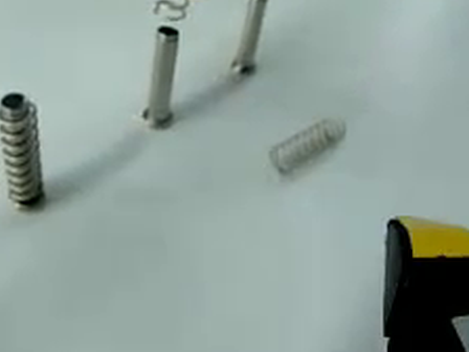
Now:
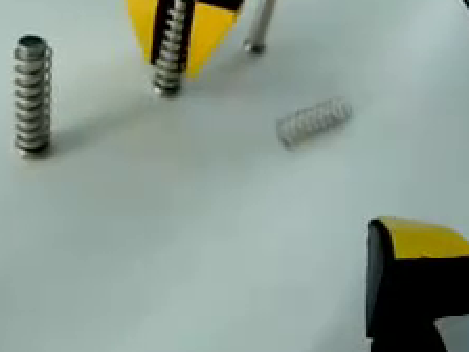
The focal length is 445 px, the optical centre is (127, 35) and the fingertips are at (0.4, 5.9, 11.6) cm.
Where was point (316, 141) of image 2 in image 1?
[312, 164]
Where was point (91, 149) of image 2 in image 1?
[84, 196]
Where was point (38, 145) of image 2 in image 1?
[31, 197]
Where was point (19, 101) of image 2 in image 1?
[8, 159]
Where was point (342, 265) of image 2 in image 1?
[343, 285]
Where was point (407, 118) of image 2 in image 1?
[402, 124]
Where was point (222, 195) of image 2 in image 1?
[219, 230]
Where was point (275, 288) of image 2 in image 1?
[275, 318]
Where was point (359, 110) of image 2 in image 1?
[353, 123]
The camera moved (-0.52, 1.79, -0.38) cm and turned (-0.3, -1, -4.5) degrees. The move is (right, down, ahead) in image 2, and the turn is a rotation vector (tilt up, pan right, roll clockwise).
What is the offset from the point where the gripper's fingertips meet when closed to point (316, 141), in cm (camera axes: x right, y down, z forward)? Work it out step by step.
Match in image 1: (312, 164)
Lens distortion: too large to triangulate
Depth ≈ 22.6 cm
Right of the camera ≈ 10.5 cm
Down from the camera ≈ 5.9 cm
Offset = (right, down, depth) - fingertips = (10.5, 5.9, 22.6) - (0.4, 5.9, 11.6) = (10.1, 0.0, 11.0) cm
Is that point where the fingertips would close? no
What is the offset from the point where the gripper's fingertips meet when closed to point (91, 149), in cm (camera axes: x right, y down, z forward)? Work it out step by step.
Match in image 1: (84, 196)
Lens distortion: too large to triangulate
Depth ≈ 20.5 cm
Right of the camera ≈ -1.7 cm
Down from the camera ≈ 5.4 cm
Offset = (right, down, depth) - fingertips = (-1.7, 5.4, 20.5) - (0.4, 5.9, 11.6) = (-2.1, -0.5, 8.9) cm
Is that point where the fingertips would close? no
